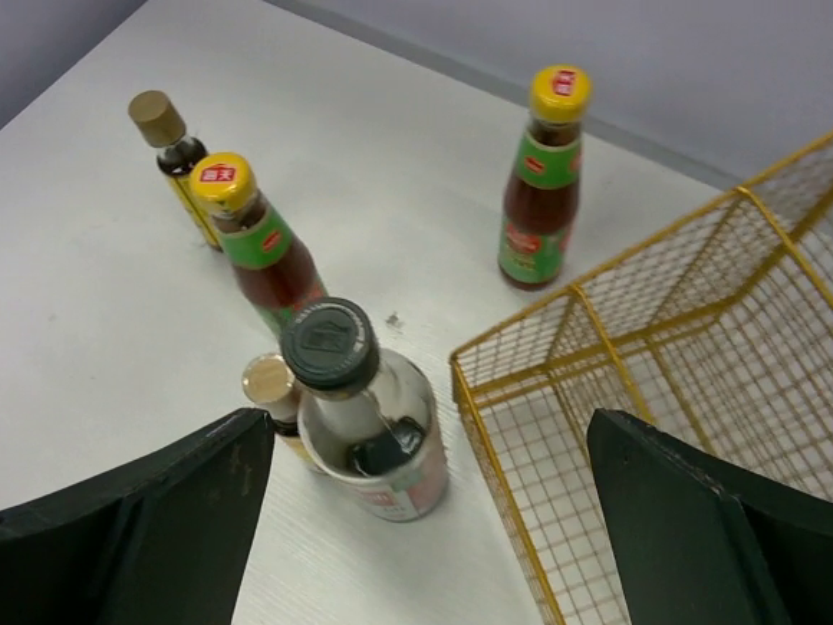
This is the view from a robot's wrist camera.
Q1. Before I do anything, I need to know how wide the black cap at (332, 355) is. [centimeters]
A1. 3.4 centimeters wide.

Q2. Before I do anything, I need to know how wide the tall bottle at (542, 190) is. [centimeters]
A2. 4.2 centimeters wide.

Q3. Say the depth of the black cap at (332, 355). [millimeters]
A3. Depth: 185 millimeters.

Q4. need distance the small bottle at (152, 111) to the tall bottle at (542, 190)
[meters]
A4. I get 0.259 meters.

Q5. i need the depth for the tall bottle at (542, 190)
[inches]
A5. It's roughly 14.0 inches from the lens.

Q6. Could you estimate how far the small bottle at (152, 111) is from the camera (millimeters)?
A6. 368 millimeters or so.

